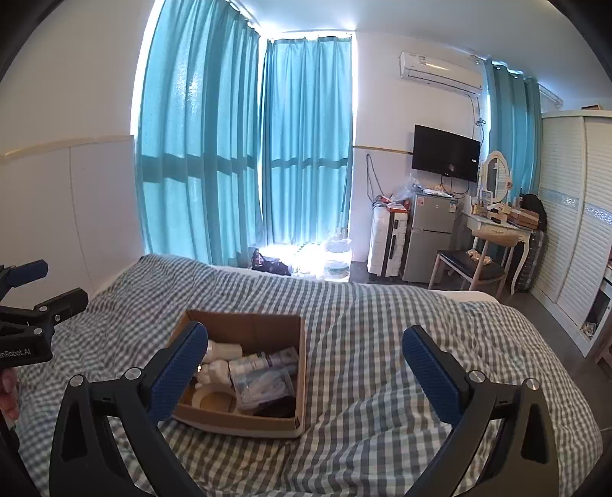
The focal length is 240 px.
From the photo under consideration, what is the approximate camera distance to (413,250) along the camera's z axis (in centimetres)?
188.8

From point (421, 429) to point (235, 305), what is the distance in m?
0.501

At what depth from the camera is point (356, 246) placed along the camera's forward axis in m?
2.430

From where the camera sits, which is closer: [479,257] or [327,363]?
[327,363]

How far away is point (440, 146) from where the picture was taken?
5.857ft

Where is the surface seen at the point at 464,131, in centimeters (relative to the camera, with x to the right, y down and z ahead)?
(158.1, -124.3, 170.2)

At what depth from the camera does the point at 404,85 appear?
1.692m

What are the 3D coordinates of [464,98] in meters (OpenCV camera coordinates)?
(1.603, -1.603, 1.561)

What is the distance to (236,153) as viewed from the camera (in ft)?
5.667

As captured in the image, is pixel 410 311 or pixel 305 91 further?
pixel 305 91

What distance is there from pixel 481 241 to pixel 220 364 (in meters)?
2.129

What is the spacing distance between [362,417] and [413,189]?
1996 mm

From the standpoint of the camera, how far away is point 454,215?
5.703ft

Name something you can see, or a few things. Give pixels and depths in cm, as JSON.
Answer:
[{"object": "curtains", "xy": [245, 153], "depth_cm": 191.9}]

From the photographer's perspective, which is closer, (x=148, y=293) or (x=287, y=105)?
(x=148, y=293)

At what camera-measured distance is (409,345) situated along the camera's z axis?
95 millimetres

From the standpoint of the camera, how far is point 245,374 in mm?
354

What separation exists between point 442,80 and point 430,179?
1.080 metres
